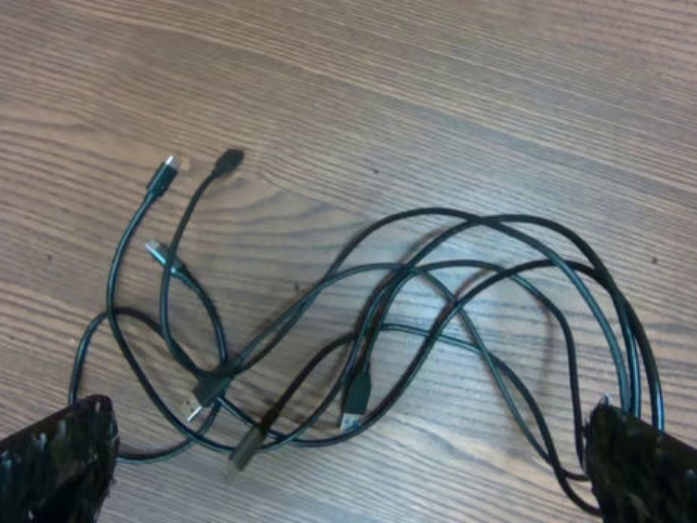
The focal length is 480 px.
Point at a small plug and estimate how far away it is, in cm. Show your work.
Pixel: (356, 391)
Opposite edges: (352, 428), (360, 371)
Apparent size = √((360 − 352)² + (428 − 371)²) = 58 px
True size ≈ 3.9 cm
Distance from the camera = focal length × true size / apparent size = 480 × 3.9 / 58 = 32.3 cm
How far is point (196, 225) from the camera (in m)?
0.338
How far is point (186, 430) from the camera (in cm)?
32.3
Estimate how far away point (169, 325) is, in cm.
33.1
